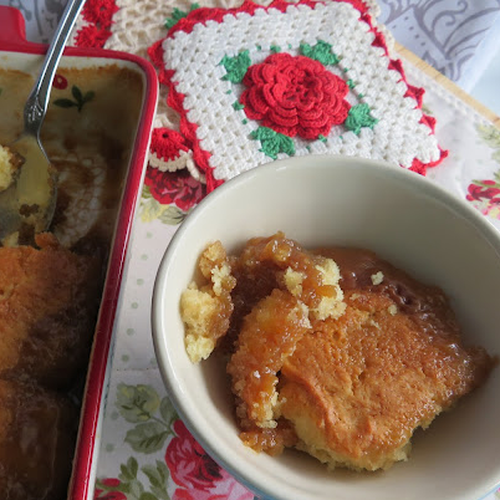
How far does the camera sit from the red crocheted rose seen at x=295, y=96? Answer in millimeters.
approx. 385mm
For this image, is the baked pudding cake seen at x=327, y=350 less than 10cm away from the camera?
no
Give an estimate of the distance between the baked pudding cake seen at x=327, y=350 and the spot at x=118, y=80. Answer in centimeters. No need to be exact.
approx. 15cm
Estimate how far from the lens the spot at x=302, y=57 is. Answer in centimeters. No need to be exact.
approx. 39cm
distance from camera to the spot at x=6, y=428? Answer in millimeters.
approx. 278mm
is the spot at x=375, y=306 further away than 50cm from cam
no
